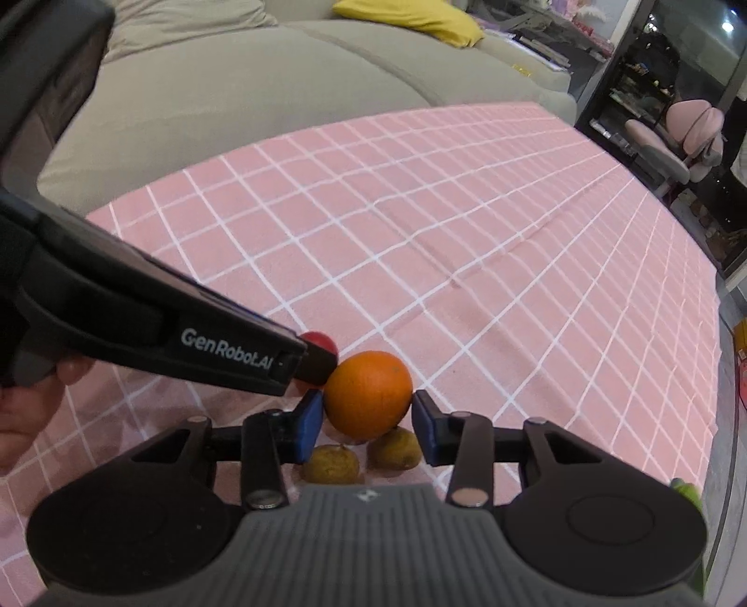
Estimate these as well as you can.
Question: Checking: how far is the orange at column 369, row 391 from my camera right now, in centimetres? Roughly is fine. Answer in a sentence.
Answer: Along the camera's viewing axis, the orange at column 369, row 391 is 13 cm out.

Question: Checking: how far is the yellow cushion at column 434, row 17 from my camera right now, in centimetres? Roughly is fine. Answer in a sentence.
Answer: Along the camera's viewing axis, the yellow cushion at column 434, row 17 is 78 cm out.

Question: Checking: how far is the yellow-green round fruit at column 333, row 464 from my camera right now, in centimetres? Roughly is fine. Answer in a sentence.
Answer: Along the camera's viewing axis, the yellow-green round fruit at column 333, row 464 is 14 cm out.

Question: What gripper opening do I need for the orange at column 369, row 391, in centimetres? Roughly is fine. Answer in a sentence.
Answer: The real-world width of the orange at column 369, row 391 is close to 3 cm.

